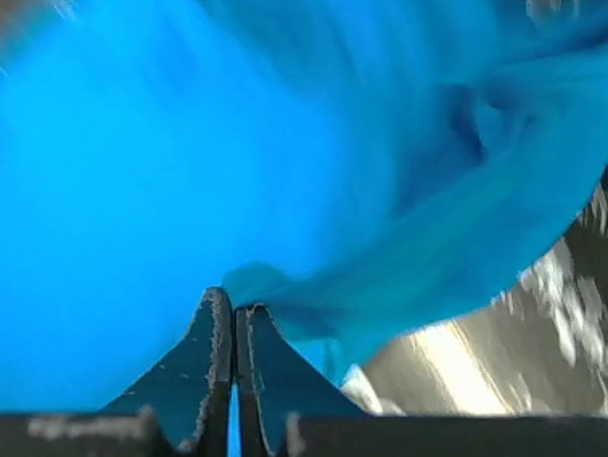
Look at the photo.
### Which one is more distant from the lens: the cloth @ x=205, y=153 or the spot at x=566, y=20?
cloth @ x=205, y=153

### Range to the spot at x=176, y=333 in meters? Digits only.
0.461

### Based on this photo, what's the distance between the cloth @ x=205, y=153 and the spot at x=176, y=333 in meters? Digits only.
0.138

### Distance of the spot at x=512, y=308 relative to the spot at x=164, y=164 in meters? Digits only.
0.241

### What is the distance between the camera and the spot at x=499, y=380 in meters? Digits only.
0.364

### So how far away from us is the spot at x=256, y=171 in this picture in meters? Digits only.
0.401

### The spot at x=462, y=346 or the spot at x=164, y=164: which one is farther away from the camera?
spot at x=164, y=164

### how far away is the spot at x=512, y=308 from the camera in this shot
[meters] Digits only.
0.353

